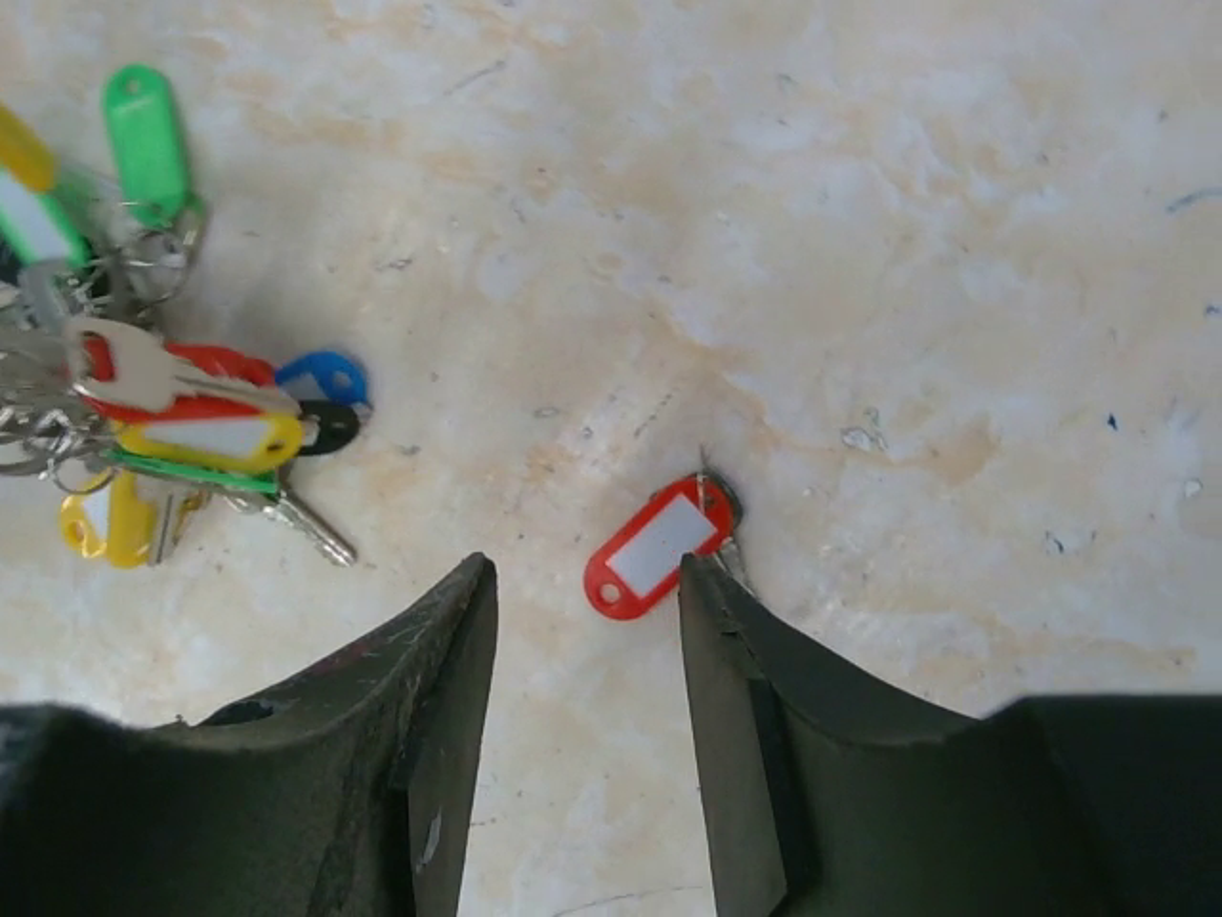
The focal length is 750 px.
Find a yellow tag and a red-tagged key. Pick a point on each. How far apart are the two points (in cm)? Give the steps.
Yellow tag: at (252, 444), depth ≈ 18.9 cm
Red-tagged key: at (694, 514), depth ≈ 20.7 cm
Difference across the image ≈ 11.5 cm
Depth difference = 20.7 − 18.9 = 1.8 cm
Total distance = √(difference across the image² + depth difference²) = √(11.5² + 1.8²) = 11.6 cm
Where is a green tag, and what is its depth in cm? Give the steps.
Pixel: (138, 100)
Edges: (128, 65), (166, 223)
Size in pixels = √((166 − 128)² + (223 − 65)²) = 163 px
Real size ≈ 4.8 cm
Distance = focal length × real size ÷ size in pixels = 750 × 4.8 ÷ 163 = 22.1 cm
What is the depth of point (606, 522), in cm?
21.4
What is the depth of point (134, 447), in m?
0.172
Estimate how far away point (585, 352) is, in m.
0.210
